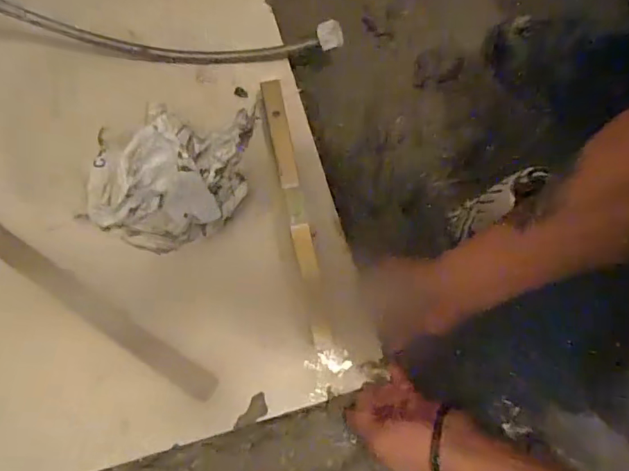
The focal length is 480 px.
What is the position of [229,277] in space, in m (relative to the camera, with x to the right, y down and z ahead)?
(-0.097, 0.048, 0.538)

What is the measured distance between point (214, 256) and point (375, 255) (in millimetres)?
190

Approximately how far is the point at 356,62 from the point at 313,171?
16.9cm

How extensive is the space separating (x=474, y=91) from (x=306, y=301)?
0.333m

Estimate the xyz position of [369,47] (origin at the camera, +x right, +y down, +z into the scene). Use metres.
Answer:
(0.073, -0.248, 0.635)

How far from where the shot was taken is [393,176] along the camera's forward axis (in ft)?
1.943

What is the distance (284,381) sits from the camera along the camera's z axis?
508 millimetres

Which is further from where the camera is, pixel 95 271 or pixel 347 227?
pixel 347 227

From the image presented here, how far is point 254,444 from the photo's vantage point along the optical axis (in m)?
0.510

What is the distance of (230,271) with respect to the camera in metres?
0.539

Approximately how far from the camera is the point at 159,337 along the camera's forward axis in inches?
19.78

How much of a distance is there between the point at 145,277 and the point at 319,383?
0.223 meters

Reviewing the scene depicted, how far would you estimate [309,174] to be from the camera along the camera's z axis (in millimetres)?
577

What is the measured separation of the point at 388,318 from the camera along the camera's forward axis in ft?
1.812

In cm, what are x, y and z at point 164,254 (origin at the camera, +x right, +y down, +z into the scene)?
(-16.9, 2.2, 53.1)

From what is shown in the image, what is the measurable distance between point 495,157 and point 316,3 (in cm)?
30.7

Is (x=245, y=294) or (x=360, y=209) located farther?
(x=360, y=209)

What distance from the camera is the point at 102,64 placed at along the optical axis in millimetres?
603

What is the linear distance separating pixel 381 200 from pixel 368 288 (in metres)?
0.110

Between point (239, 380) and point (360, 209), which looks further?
point (360, 209)

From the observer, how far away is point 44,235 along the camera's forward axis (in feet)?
1.719
